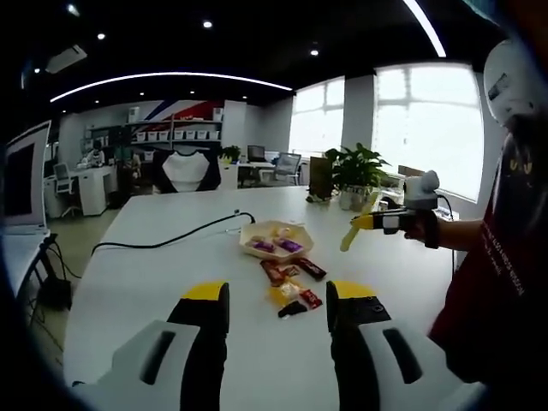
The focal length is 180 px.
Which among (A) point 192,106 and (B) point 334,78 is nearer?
(B) point 334,78

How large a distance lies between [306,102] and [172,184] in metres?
3.64

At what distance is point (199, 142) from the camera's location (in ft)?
14.03

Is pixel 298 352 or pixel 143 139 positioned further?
pixel 143 139

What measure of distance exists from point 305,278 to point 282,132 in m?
4.54

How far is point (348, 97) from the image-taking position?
2520 mm

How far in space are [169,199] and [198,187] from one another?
0.27 m

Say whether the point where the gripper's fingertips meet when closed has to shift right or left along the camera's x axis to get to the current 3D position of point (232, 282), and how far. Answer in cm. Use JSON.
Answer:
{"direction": "left", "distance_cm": 9.4}

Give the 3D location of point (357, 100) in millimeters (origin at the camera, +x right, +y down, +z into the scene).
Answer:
(1282, -1683, 2396)

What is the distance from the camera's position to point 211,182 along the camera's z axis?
1.11 meters

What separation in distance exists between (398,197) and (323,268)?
3.056ft

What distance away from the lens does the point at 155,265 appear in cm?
33.4

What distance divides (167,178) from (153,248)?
72.4 centimetres

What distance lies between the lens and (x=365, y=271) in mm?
396

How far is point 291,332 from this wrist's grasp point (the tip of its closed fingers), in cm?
18.8

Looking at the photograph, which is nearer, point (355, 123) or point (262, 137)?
point (355, 123)

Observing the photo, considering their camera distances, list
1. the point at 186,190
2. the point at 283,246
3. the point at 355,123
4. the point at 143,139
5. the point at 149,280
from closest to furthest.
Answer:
1. the point at 149,280
2. the point at 283,246
3. the point at 186,190
4. the point at 355,123
5. the point at 143,139

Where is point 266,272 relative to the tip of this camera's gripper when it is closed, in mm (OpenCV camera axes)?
(-25, 103, 252)

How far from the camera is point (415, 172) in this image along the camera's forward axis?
1.41 m

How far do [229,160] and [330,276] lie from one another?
2.91 meters

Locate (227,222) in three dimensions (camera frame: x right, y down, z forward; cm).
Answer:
(-18.8, 6.8, 63.1)

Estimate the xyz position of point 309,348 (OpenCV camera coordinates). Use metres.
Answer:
(0.045, 0.215, 0.201)

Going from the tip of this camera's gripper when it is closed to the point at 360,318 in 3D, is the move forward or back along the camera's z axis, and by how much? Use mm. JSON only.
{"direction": "back", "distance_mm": 59}

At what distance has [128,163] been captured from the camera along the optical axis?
2.79 metres

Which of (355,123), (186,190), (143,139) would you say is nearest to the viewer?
(186,190)

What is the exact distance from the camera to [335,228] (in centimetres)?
66.8

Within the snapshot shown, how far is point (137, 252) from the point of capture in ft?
1.18
